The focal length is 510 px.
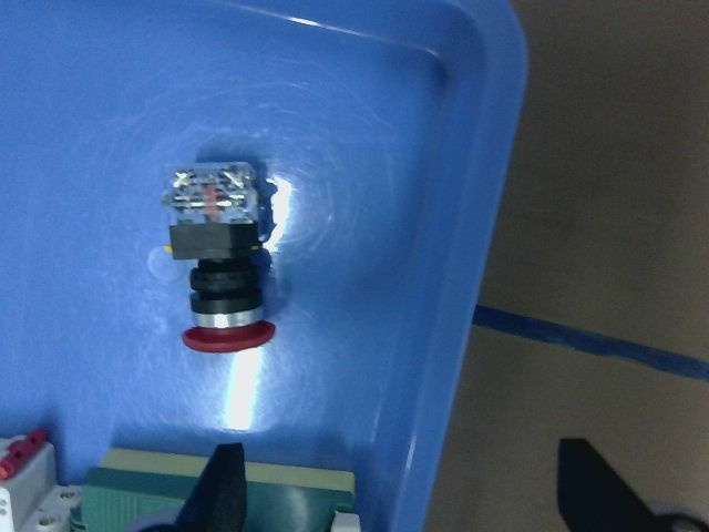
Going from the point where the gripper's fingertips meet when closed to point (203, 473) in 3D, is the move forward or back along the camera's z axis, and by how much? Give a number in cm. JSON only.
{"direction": "back", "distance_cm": 3.4}

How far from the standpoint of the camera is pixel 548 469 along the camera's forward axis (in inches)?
9.44

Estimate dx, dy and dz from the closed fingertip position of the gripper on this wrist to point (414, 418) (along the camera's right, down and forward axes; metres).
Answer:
(0.012, 0.007, 0.059)

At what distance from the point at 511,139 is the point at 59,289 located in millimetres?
197

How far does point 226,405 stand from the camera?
0.23 metres

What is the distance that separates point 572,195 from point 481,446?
0.12 metres

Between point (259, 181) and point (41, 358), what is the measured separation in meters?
0.12

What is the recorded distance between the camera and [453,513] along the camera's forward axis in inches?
9.60

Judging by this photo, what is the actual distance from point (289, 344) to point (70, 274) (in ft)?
0.32

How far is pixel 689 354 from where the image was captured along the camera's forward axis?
0.23 metres

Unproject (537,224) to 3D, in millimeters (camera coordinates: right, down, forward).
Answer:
(76, -17, 220)

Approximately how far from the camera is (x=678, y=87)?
0.679ft

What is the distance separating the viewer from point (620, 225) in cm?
21.8

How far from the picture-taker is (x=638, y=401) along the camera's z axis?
9.19 inches

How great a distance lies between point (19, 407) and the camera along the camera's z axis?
0.747 ft

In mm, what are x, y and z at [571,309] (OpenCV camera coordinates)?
(94, 20, 226)

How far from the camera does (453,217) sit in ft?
0.67

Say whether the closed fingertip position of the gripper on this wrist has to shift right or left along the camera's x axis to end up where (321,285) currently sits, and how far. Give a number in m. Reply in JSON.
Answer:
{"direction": "left", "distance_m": 0.028}

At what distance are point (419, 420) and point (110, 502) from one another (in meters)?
0.14

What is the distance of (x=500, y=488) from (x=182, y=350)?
0.16 metres

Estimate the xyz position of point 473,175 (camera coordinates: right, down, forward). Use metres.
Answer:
(0.045, -0.035, 0.201)

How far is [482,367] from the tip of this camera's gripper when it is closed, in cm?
8.4

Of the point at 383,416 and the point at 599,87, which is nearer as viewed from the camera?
the point at 599,87

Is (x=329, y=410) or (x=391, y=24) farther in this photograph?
(x=329, y=410)

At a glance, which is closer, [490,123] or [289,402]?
[490,123]
